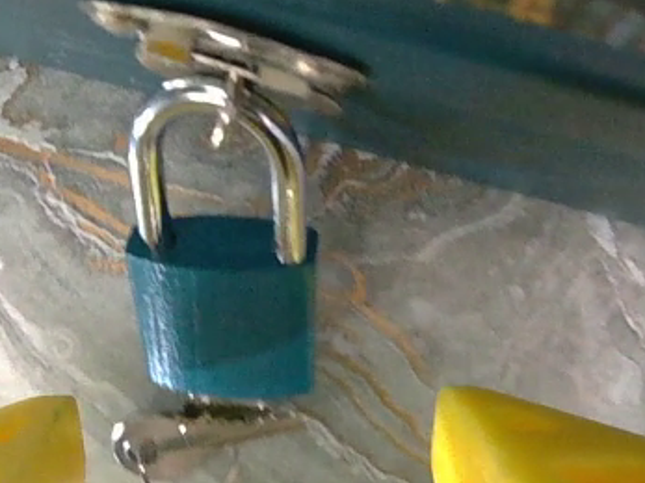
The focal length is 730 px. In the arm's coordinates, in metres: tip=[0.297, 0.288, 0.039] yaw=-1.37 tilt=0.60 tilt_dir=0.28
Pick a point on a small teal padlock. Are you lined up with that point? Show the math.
Small teal padlock: pixel (223, 287)
Spot straight below the gripper: (264, 397)
Gap right in the image ≈ -0.004 m
Gap up in the image ≈ 0.018 m
Image right, in the arm's axes = (cos(yaw), sin(yaw)) = (cos(-1.37), sin(-1.37)) = (0.199, -0.980)
Image up, in the arm's axes = (-sin(yaw), cos(yaw)) = (0.980, 0.199)
Move = gap right * image right + gap up * image up = -0.004 * (0.199, -0.980) + 0.018 * (0.980, 0.199) = (0.017, 0.008) m
New position = tip + move = (0.297, 0.288) + (0.017, 0.008) = (0.314, 0.296) m
Length of the move = sqrt(0.017^2 + 0.008^2) = 0.019 m
Lined up (within 0.02 m)? 0.019 < 0.02, so yes
